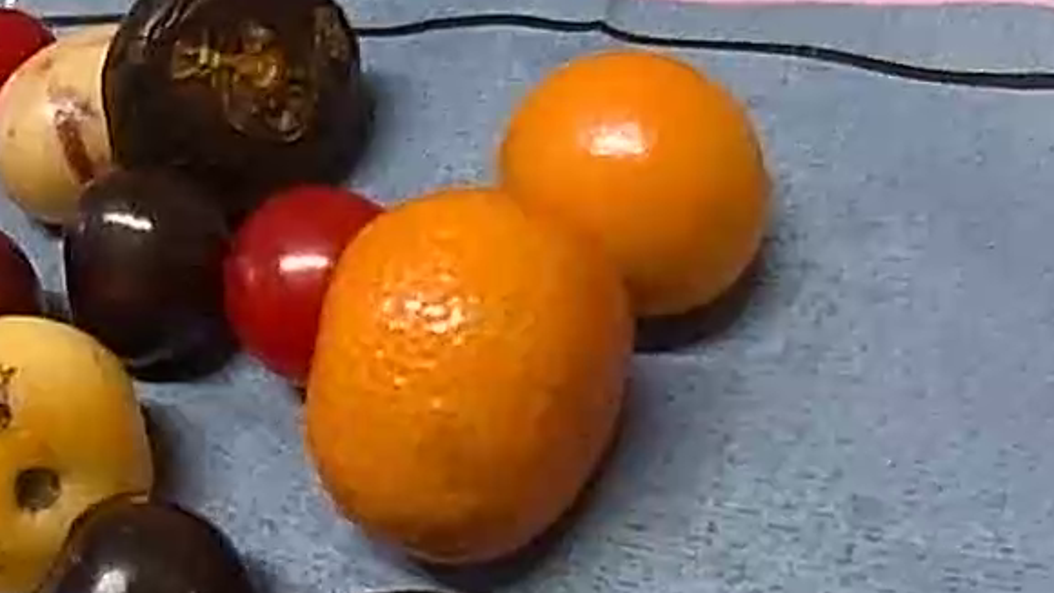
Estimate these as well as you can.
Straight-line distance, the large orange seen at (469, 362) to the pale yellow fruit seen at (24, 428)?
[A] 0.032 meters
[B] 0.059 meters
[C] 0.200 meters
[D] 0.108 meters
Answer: B
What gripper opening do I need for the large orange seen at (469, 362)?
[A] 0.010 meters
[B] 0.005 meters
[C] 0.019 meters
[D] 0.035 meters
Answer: D
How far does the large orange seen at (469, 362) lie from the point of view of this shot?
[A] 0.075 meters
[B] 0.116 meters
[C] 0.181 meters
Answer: B
